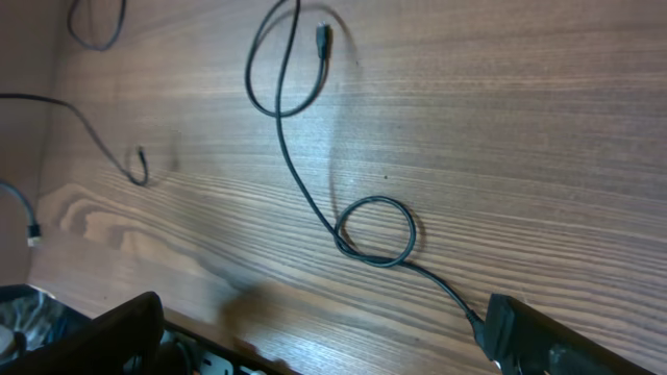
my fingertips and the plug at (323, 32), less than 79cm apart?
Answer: yes
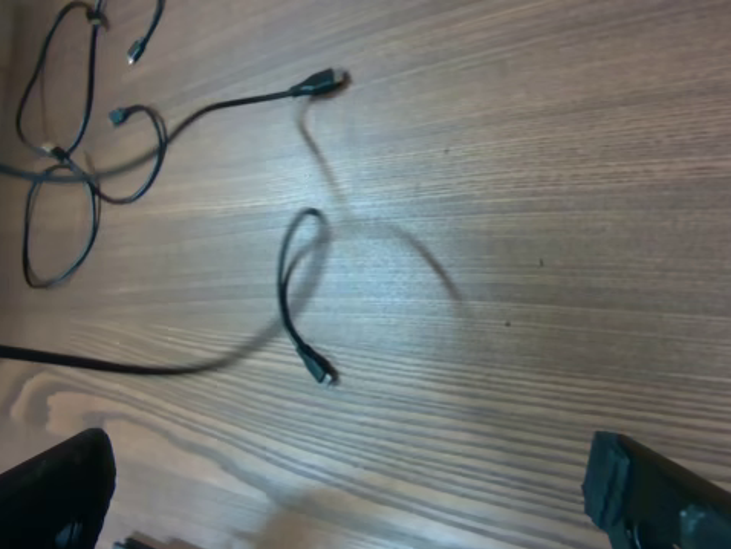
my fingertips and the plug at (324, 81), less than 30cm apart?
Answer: no
